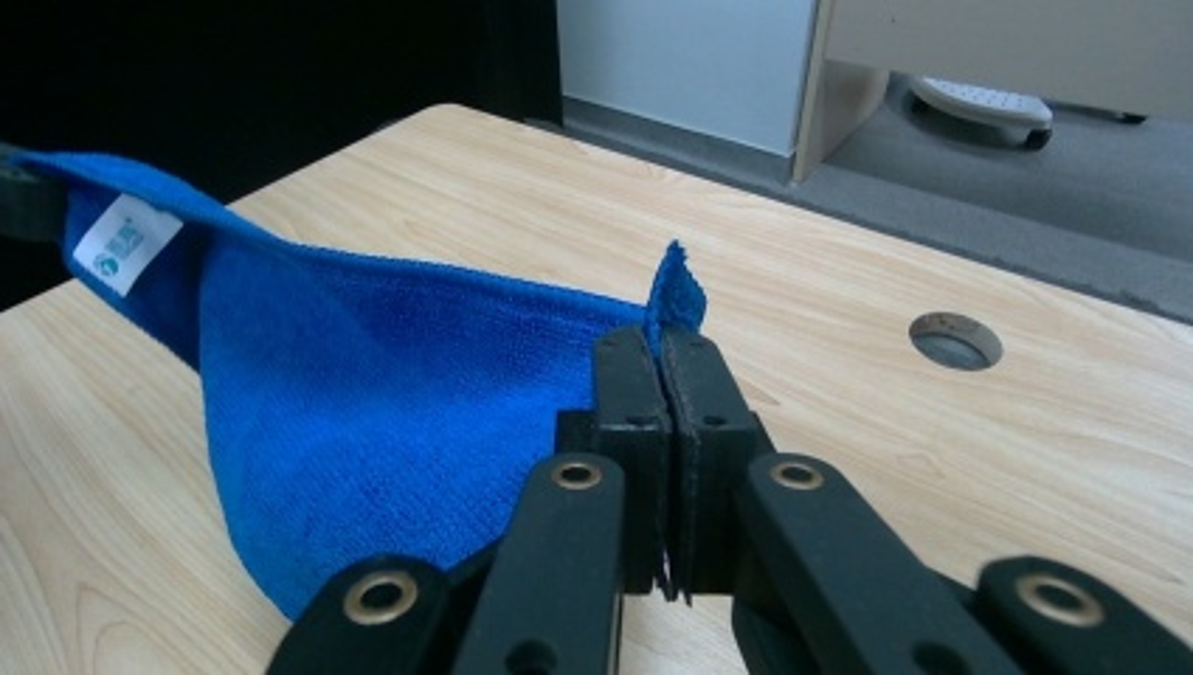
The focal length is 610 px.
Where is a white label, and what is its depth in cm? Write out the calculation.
Location: (133, 229)
Edges: (99, 216), (151, 260)
Span in the image = sqrt((151 - 99)**2 + (260 - 216)**2) = 68 px
Actual span ~ 2.3 cm
Depth = focal length * actual span / span in the image = 610 * 2.3 / 68 = 20.6 cm
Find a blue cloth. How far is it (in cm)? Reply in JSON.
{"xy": [392, 369], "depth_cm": 15.7}
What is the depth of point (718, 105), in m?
1.609
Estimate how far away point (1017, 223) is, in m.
1.382
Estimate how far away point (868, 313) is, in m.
0.380
